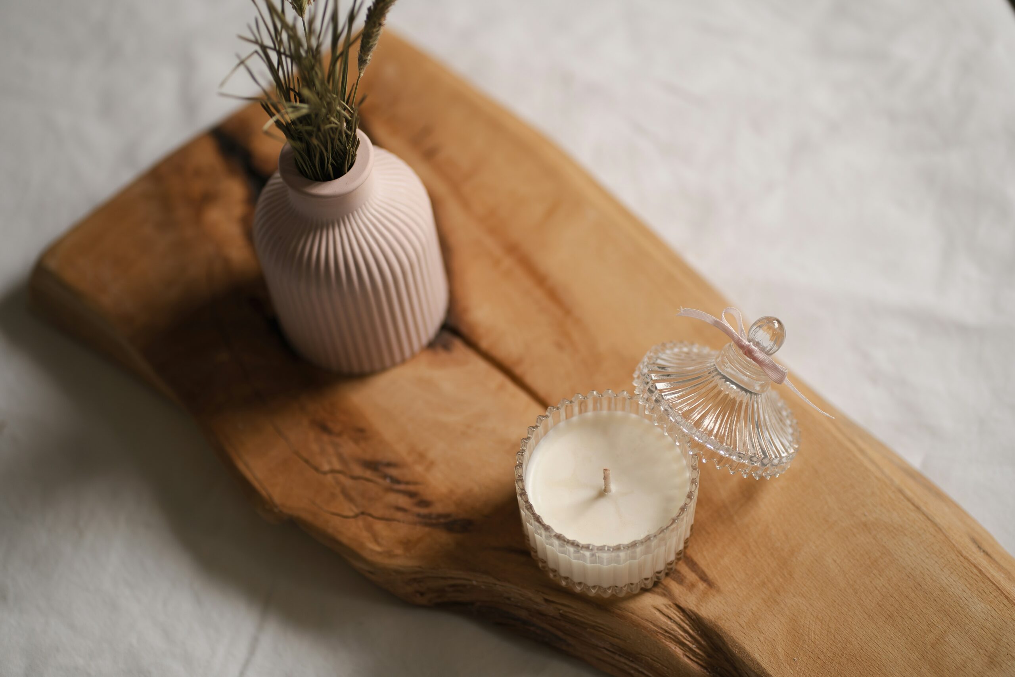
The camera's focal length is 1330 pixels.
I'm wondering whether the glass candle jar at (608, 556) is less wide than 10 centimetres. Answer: Yep
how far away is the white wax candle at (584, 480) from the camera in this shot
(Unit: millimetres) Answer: ~572 millimetres
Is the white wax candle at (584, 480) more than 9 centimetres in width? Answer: Nope
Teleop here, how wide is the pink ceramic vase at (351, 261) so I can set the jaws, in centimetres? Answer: ~8.0 centimetres
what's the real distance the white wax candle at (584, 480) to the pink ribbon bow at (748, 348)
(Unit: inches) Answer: ~3.5 inches
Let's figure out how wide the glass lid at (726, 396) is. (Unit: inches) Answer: ~2.9 inches
